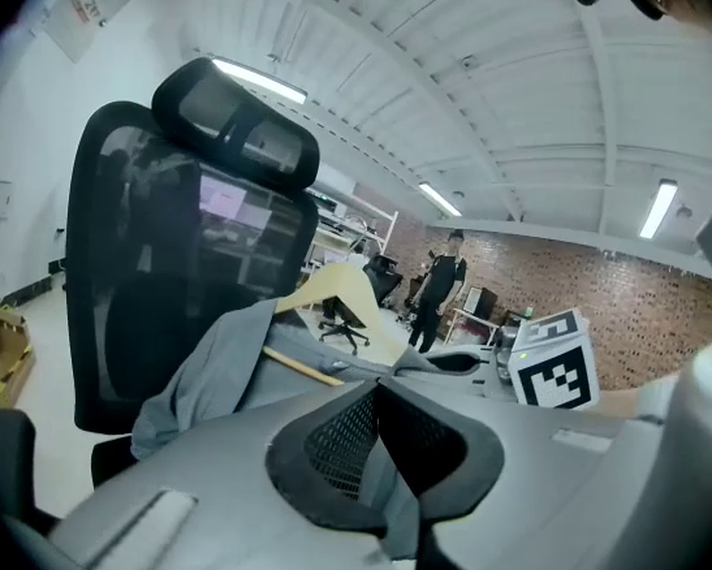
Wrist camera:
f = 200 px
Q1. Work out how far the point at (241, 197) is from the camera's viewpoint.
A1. About 0.335 metres

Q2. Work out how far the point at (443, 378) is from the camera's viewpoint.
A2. About 0.176 metres

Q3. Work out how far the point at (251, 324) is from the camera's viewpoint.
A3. About 0.267 metres

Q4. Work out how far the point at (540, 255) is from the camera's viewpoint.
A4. About 2.432 metres

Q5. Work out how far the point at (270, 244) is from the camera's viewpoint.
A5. About 0.400 metres

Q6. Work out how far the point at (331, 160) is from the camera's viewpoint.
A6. About 2.966 metres

